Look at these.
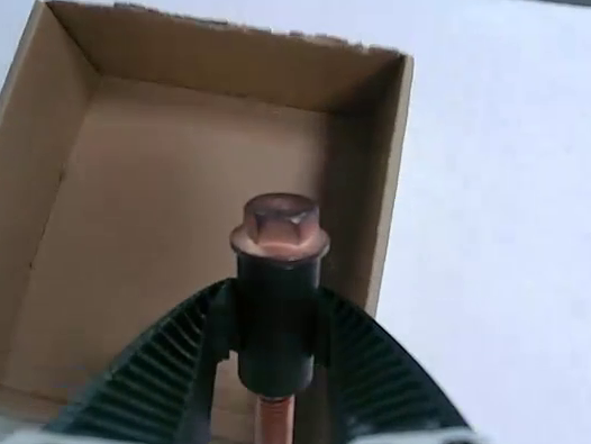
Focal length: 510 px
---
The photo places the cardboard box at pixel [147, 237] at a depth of two hundred twenty-nine millimetres.
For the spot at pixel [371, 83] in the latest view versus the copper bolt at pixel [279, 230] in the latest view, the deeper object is the spot at pixel [371, 83] in the latest view.
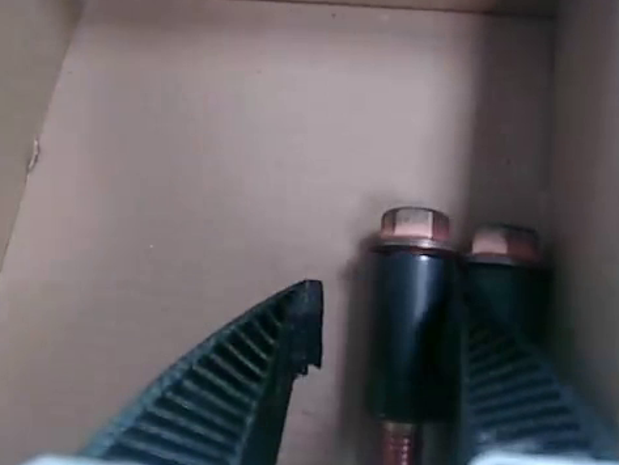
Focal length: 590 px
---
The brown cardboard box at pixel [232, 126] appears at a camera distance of one hundred sixty-one millimetres.
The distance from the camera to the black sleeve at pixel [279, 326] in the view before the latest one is one hundred twenty-four millimetres.
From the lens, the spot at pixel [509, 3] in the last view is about one hundred fifty-two millimetres away.
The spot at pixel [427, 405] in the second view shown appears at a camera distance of one hundred twenty-three millimetres.
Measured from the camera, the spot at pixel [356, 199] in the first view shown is two hundred thirty millimetres away.
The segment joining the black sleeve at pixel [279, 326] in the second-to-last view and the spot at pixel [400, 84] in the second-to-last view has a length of one hundred thirteen millimetres.
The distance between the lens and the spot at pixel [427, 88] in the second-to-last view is two hundred forty-five millimetres.
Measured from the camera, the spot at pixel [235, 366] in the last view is one hundred six millimetres away.
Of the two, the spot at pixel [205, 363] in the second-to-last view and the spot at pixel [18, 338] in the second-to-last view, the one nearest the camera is the spot at pixel [205, 363] in the second-to-last view.
